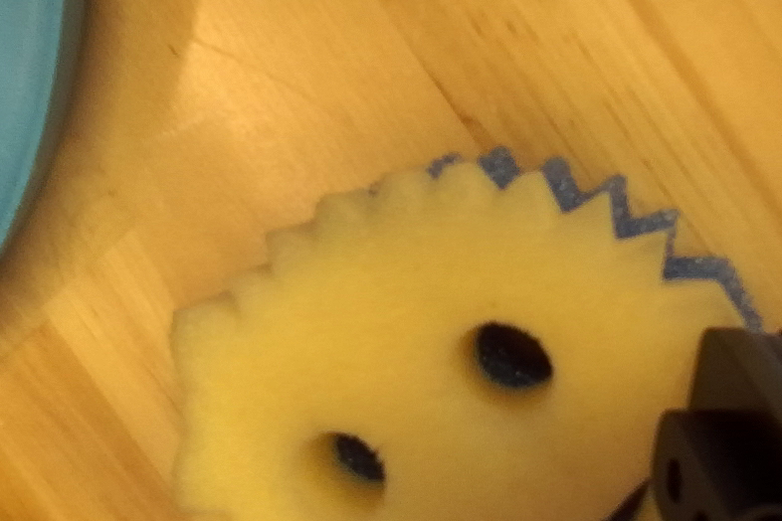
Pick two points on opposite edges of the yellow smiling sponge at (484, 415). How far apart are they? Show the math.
Physical size ≈ 9.2 cm
Edges: (187, 508), (693, 350)
Size in pixels = √((693 - 187)² + (508 - 350)²) = 530 px
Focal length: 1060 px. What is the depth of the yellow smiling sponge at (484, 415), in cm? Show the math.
Depth = focal length · physical size / size in pixels = 1060 · 9.2 / 530 = 18.4 cm
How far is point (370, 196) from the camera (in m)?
0.170
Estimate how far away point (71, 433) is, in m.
0.253
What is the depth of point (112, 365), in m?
0.243
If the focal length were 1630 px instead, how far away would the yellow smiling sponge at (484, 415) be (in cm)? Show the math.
Depth = focal length · physical size / size in pixels = 1630 · 9.2 / 530 = 28.3 cm
